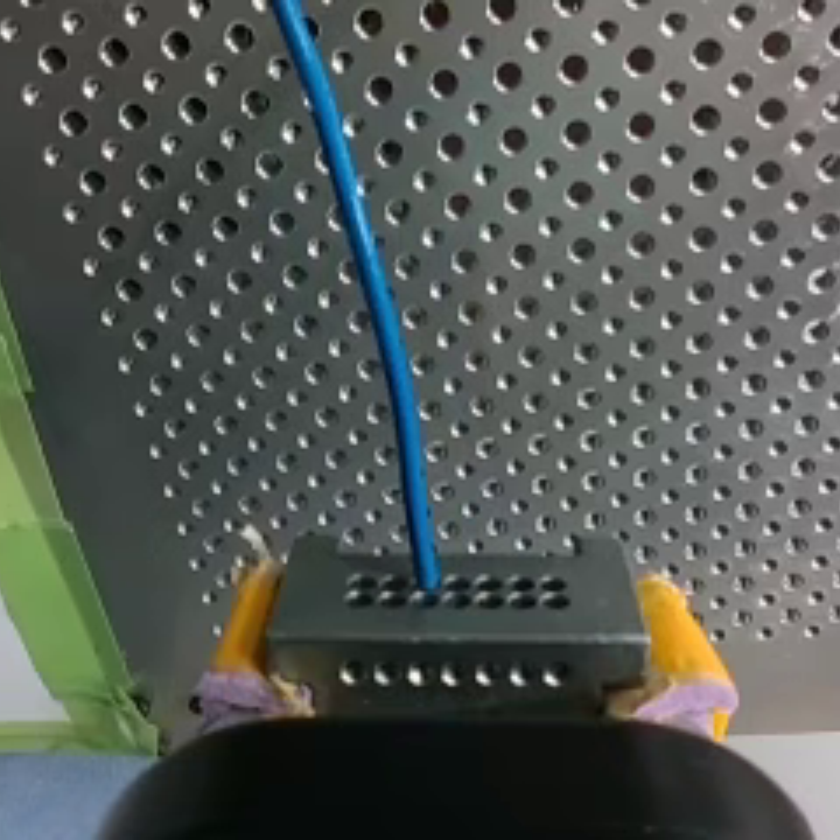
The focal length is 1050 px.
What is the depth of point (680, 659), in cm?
12.8
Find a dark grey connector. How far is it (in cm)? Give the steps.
Pixel: (453, 652)
Endpoints: (268, 625), (645, 630)
Span in the image = sqrt((645 - 268)^2 + (630 - 625)^2) = 377 px
Real span: about 4.4 cm
Distance from the camera = focal length * real span / span in the image = 1050 * 4.4 / 377 = 12.3 cm
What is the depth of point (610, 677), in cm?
12.5
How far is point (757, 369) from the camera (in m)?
0.382
